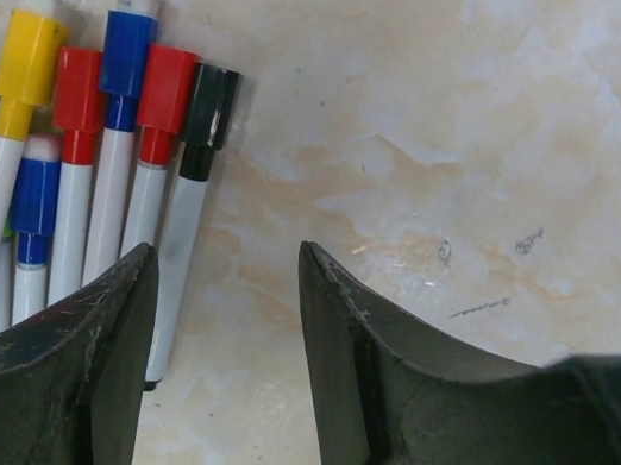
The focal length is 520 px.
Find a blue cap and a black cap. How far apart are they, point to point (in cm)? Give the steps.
Blue cap: pixel (131, 31), depth ≈ 14.1 cm
Black cap: pixel (214, 81), depth ≈ 14.4 cm
Offset in the image plane ≈ 2.6 cm
Depth offset = 14.4 - 14.1 = 0.3 cm
Total distance = √(offset in the image plane² + depth offset²) = √(2.6² + 0.3²) = 2.6 cm
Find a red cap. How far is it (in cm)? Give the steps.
Location: (169, 61)
Edges: (147, 162), (175, 49)
Size in pixels = √((175 - 147)² + (162 - 49)²) = 116 px
Actual size ≈ 3.3 cm
Distance = focal length × actual size / size in pixels = 520 × 3.3 / 116 = 14.8 cm
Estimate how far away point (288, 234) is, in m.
0.161
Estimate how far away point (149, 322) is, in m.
0.134
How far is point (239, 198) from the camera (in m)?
0.160
